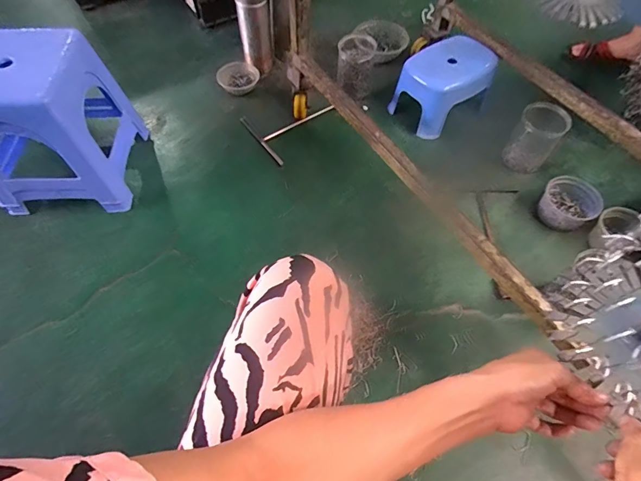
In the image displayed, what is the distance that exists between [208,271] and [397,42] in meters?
0.921

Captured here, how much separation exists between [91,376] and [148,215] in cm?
35.5

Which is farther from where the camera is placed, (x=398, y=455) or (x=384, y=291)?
(x=384, y=291)

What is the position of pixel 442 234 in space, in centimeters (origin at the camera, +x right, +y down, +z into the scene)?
(27.3, -1.4, 86.4)

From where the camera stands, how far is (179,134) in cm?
102.8

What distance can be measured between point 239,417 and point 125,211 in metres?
0.679

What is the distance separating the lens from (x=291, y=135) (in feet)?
3.384

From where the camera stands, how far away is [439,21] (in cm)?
114.2

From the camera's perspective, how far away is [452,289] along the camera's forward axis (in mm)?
799

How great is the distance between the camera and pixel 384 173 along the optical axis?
3.138 feet

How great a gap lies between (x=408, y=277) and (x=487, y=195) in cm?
29.4

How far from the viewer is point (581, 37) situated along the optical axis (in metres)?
1.202

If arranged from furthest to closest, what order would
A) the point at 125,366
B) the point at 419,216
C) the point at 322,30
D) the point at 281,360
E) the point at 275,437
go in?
the point at 322,30 > the point at 419,216 > the point at 125,366 > the point at 281,360 > the point at 275,437

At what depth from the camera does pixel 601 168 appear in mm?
979

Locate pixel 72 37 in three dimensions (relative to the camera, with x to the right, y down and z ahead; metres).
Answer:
(-0.479, -0.392, 0.746)

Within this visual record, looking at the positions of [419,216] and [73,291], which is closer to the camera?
[73,291]

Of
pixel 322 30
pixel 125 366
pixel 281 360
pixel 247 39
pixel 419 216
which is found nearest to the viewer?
pixel 281 360

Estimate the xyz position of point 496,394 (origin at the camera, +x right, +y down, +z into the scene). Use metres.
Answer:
(0.155, 0.136, 0.341)

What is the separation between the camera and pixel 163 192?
0.903 meters

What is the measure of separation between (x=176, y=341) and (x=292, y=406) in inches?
17.91

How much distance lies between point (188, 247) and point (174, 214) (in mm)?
98

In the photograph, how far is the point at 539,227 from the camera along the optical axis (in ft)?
2.835
